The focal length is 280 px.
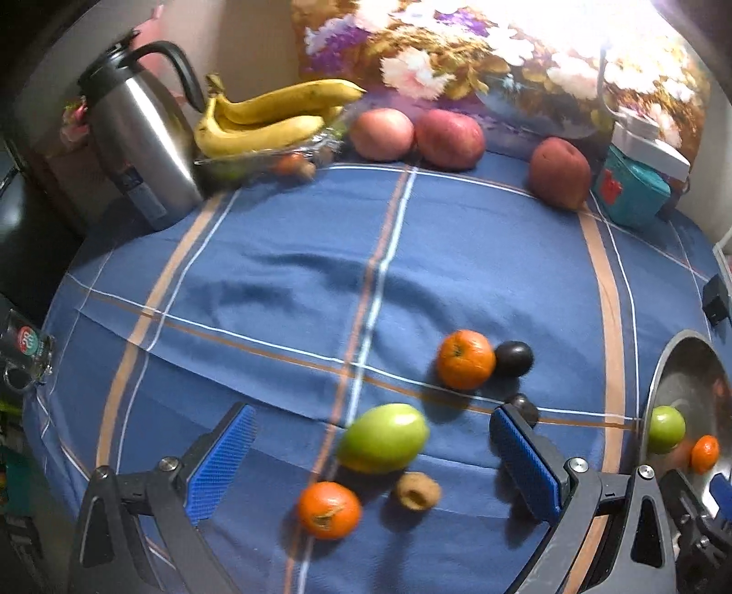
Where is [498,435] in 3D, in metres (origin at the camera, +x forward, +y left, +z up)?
(0.096, -0.051, -0.045)

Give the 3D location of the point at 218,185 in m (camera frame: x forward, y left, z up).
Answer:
(0.306, 0.205, 0.184)

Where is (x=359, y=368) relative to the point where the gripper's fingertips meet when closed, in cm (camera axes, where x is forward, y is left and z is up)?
(5.9, 0.7, 0.3)

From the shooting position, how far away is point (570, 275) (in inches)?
7.98

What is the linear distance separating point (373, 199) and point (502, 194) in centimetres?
13.9

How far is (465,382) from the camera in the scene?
16.0cm

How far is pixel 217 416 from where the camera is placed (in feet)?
0.592

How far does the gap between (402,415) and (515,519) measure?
113 millimetres

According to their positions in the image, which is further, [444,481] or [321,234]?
[321,234]

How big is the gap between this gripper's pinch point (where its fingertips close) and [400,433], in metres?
0.030

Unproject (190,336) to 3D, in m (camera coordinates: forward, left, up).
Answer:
(0.212, 0.160, -0.014)

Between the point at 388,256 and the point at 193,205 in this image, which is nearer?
the point at 388,256

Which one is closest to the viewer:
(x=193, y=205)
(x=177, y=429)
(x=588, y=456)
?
(x=588, y=456)

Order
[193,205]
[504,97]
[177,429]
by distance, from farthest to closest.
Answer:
[193,205] > [504,97] > [177,429]

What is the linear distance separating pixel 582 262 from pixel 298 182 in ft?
1.020

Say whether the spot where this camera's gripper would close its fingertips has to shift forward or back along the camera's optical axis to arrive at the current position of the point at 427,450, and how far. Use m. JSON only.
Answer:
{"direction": "forward", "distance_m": 0.032}

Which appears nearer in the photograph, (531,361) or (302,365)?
(531,361)

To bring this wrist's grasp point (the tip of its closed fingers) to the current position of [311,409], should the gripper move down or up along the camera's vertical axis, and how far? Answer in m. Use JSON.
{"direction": "down", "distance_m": 0.024}

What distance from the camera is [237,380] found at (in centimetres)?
19.2

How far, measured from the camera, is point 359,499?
0.497 ft

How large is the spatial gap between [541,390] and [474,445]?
63mm

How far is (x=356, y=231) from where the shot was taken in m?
0.244

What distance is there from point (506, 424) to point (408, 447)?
62 millimetres

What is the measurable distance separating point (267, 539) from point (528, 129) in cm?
49.1

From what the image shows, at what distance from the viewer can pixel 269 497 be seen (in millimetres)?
154

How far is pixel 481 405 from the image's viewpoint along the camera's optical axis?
6.73 inches

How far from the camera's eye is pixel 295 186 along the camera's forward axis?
284 millimetres
